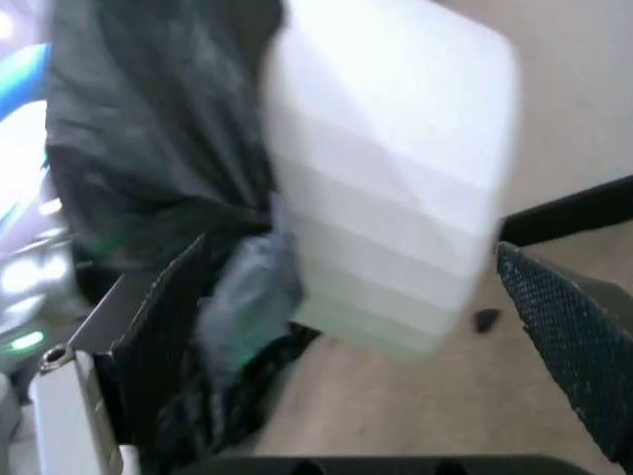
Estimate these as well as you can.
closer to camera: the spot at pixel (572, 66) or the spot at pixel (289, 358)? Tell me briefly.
The spot at pixel (572, 66), it seems.

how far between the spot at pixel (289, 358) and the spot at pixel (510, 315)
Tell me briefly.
Roughly 64.0 cm in a straight line.

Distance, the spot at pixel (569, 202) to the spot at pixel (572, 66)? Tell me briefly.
Approximately 16.2 cm.

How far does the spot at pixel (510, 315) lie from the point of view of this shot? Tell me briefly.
Maybe 51.3 cm.

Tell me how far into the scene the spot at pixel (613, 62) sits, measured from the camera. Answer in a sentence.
The camera is 38.5 cm from the spot at pixel (613, 62).

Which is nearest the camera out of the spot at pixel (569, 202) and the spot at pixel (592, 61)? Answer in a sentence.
The closer one is the spot at pixel (592, 61).

